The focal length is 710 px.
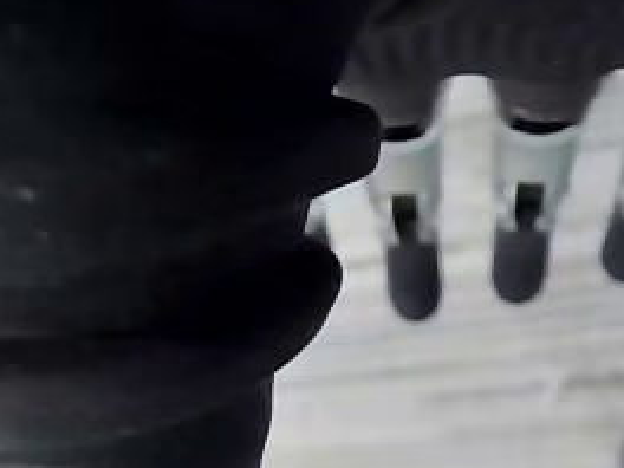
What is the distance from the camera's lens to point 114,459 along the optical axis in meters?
0.064

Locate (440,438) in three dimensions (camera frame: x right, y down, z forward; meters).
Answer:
(0.112, 0.181, 0.617)

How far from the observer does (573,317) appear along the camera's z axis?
0.588 meters

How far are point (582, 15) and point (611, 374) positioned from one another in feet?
1.741

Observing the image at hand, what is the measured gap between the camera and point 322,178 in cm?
6.7

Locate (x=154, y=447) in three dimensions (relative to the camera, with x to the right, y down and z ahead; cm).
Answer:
(-1.4, 1.9, 6.5)

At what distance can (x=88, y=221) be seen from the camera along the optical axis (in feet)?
0.181

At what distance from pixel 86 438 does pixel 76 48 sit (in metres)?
0.030

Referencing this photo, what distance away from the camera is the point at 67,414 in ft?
0.196

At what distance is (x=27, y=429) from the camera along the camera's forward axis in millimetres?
60

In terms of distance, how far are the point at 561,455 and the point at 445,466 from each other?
0.107 m

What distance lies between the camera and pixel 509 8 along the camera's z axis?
8.8cm

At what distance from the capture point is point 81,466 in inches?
2.50

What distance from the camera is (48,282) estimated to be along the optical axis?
5.7 centimetres

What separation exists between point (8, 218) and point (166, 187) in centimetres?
1.0

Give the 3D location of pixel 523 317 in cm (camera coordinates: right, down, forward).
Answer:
(18.4, 7.0, 61.1)
